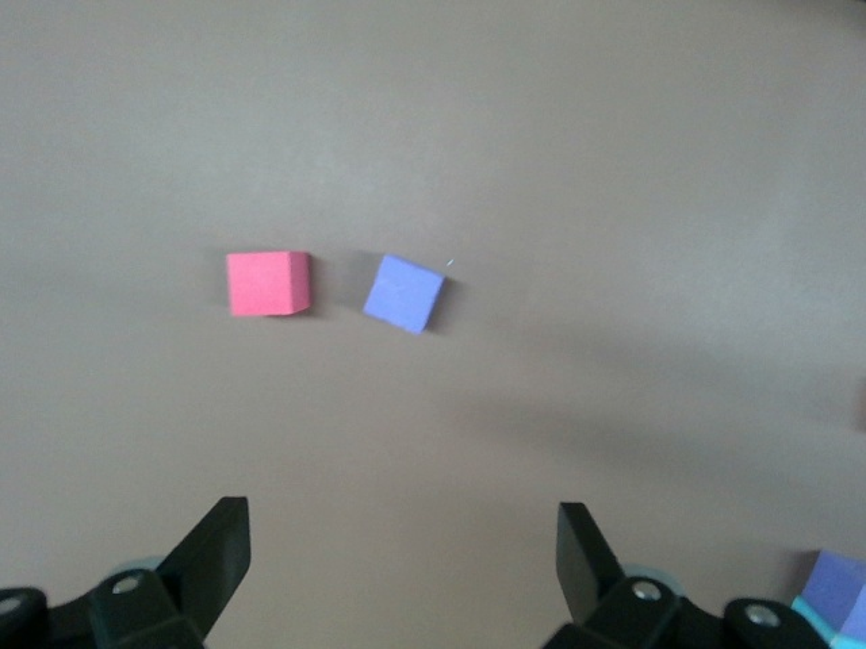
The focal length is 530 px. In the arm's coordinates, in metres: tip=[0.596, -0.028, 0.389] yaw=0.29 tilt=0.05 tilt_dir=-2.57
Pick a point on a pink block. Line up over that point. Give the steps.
Pink block: pixel (268, 283)
Where the gripper would land: (445, 351)
Offset right in the image ≈ -0.164 m
Offset up in the image ≈ 0.075 m
Image right, in the arm's axes = (cos(yaw), sin(yaw)) = (cos(0.29), sin(0.29)) = (0.958, 0.286)
Image up, in the arm's axes = (-sin(yaw), cos(yaw)) = (-0.286, 0.958)
Move = offset right · image right + offset up · image up = -0.164 · (0.958, 0.286) + 0.075 · (-0.286, 0.958) = (-0.179, 0.025) m
New position = tip + move = (0.596, -0.028) + (-0.179, 0.025) = (0.417, -0.003) m
Distance to move = √((-0.179)² + 0.025²) = 0.181 m
Already lined up (within 0.02 m)? 0.181 ≥ 0.02, so no
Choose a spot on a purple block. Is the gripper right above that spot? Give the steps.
Purple block: pixel (401, 300)
Where the gripper would land: (445, 351)
Offset right in the image ≈ -0.038 m
Offset up in the image ≈ 0.056 m
Image right, in the arm's axes = (cos(yaw), sin(yaw)) = (cos(0.29), sin(0.29)) = (0.958, 0.286)
Image up, in the arm's axes = (-sin(yaw), cos(yaw)) = (-0.286, 0.958)
Move = offset right · image right + offset up · image up = -0.038 · (0.958, 0.286) + 0.056 · (-0.286, 0.958) = (-0.052, 0.043) m
New position = tip + move = (0.596, -0.028) + (-0.052, 0.043) = (0.544, 0.015) m
Distance to move = √((-0.052)² + 0.043²) = 0.067 m
Lined up (within 0.02 m)? 0.067 ≥ 0.02, so no
